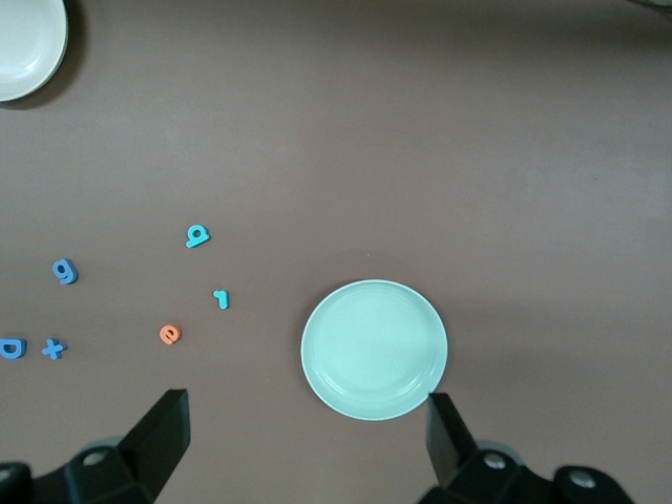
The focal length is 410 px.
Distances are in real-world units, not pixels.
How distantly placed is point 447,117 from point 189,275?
0.41 m

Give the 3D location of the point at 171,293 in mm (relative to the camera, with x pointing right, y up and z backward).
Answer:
(-232, -55, -564)

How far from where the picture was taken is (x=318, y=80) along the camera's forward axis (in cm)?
53.5

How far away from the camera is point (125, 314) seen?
56.8cm

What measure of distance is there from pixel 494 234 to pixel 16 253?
661 mm

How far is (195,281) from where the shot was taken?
563 millimetres

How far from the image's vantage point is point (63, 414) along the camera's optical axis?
0.58 m

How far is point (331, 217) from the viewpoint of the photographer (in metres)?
0.55

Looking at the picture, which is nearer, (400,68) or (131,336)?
(400,68)

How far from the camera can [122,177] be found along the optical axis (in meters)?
0.55

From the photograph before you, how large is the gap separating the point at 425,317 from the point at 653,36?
1.562ft

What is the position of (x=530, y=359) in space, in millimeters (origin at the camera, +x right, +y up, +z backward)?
(273, -151, -575)

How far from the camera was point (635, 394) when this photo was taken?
1.902 ft

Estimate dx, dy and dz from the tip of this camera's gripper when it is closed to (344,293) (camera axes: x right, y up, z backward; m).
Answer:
(0.019, 0.006, -0.388)

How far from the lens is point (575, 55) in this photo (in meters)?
0.53

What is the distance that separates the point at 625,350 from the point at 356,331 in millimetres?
385

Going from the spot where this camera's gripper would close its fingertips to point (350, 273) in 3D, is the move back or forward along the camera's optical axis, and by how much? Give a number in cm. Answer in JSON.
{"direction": "forward", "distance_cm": 39.8}

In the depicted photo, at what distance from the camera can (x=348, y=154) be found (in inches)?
21.46

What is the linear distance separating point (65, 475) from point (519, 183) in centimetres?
56.7

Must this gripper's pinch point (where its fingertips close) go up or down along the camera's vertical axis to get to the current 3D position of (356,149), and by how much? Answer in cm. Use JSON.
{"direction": "up", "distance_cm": 19.9}

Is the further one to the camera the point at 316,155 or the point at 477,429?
the point at 477,429

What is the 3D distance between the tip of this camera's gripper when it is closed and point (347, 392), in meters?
0.43

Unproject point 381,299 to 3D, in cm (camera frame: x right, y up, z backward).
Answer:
(5.9, -6.3, -56.1)

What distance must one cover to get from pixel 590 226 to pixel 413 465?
424 millimetres
